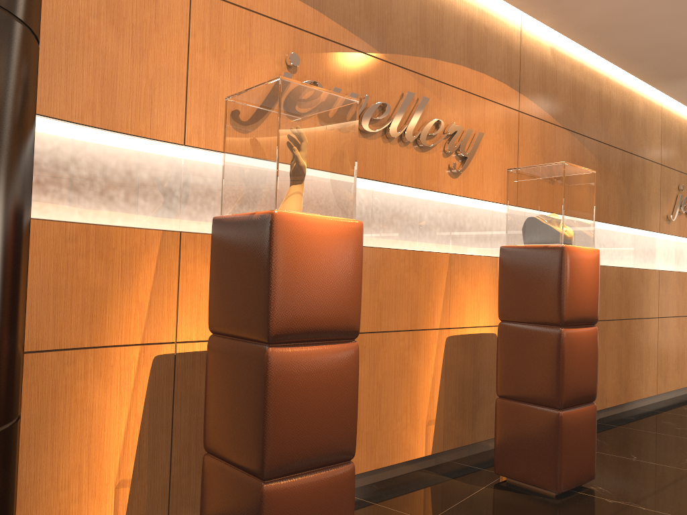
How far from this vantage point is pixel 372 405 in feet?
11.7

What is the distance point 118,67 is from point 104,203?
592 millimetres

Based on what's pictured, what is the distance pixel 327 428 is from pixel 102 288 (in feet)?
3.64

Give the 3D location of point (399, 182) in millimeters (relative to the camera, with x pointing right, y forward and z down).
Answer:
(352, 3741, -470)

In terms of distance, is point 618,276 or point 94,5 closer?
point 94,5

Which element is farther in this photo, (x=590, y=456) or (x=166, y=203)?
(x=590, y=456)

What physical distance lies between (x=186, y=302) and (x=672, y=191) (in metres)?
5.99

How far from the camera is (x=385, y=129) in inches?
144

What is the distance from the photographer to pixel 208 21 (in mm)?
2861

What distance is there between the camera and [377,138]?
361cm

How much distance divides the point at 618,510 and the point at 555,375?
805mm

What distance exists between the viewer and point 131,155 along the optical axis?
260 centimetres

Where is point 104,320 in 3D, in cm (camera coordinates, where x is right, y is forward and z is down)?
(-101, 252, 27)

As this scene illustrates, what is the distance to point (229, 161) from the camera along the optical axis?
2.44 meters

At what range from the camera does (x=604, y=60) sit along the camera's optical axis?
18.2ft

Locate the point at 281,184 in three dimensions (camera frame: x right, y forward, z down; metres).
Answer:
(-0.23, 2.20, -0.27)

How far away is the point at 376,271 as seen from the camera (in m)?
3.61

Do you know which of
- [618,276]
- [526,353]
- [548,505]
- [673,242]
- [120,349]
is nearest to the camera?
[120,349]

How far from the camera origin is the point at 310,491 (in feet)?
7.33

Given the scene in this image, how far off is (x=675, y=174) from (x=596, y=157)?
6.28ft

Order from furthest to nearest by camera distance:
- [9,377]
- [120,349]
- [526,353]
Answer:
[526,353], [120,349], [9,377]

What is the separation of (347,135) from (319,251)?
51 cm

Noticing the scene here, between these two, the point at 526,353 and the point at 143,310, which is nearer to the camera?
the point at 143,310
